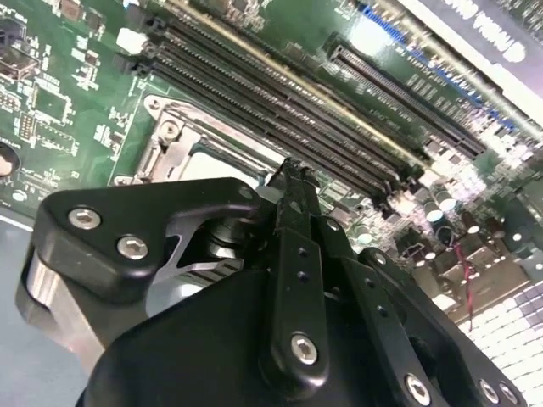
The spot at pixel (419, 154) is how far from the camera? Report lengths in inches. 6.4 inches.
Tell me: the spot at pixel (290, 259) or the spot at pixel (136, 73), which is nearer the camera? The spot at pixel (290, 259).
At what distance from the camera does the spot at pixel (59, 97) appear? Report lengths in inches. 6.5 inches.
From where this photo was taken, how far away is the spot at pixel (94, 238)? Report lengths in inches. 2.6 inches.
Estimate, in the real 3D scene, the distance from the spot at pixel (136, 73) to the spot at pixel (218, 111). Report lengths in inches. 1.6 inches.
Compute the norm of the vector from the spot at pixel (419, 154) to the spot at pixel (290, 259). Report lengths in inches. 4.3 inches.
What depth does the camera see the spot at pixel (218, 111) at? Report lengths in inches. 6.4 inches.
Tell me the distance between the camera and the spot at pixel (271, 41). Report lengths in inches. 5.7 inches.
